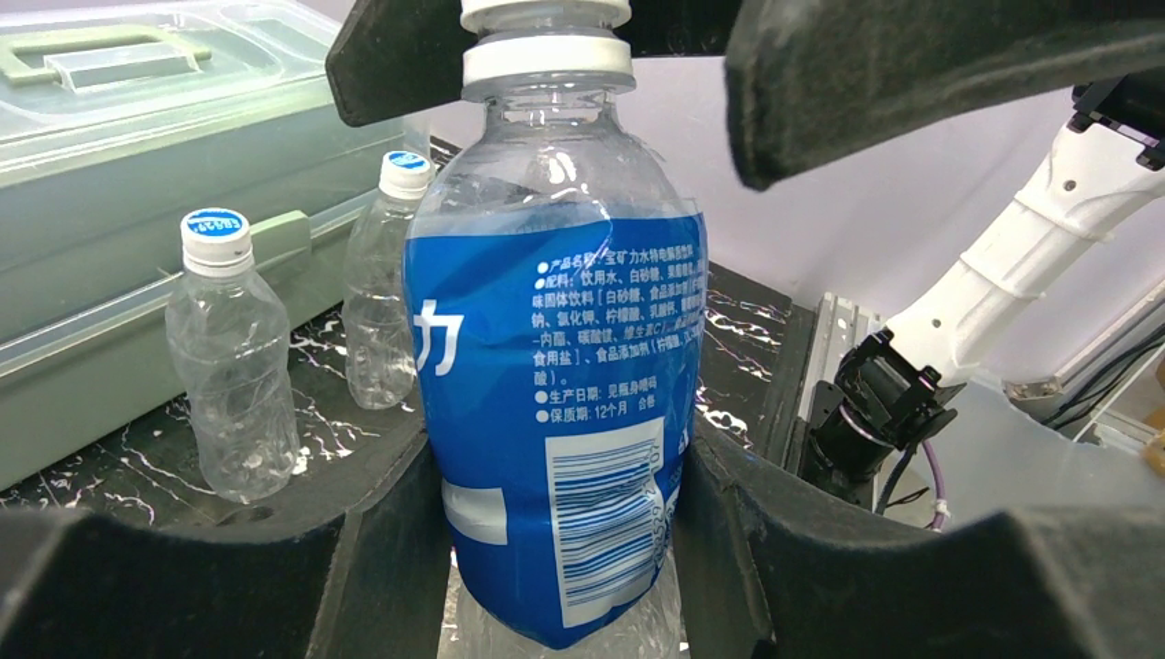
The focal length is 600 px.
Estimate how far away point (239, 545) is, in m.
0.050
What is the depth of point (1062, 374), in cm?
70.6
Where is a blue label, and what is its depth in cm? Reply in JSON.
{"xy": [559, 309], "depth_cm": 8.9}
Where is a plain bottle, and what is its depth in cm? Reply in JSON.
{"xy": [228, 328], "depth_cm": 31.0}
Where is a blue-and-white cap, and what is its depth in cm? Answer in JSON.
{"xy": [216, 227], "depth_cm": 28.9}
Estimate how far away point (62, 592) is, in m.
0.036
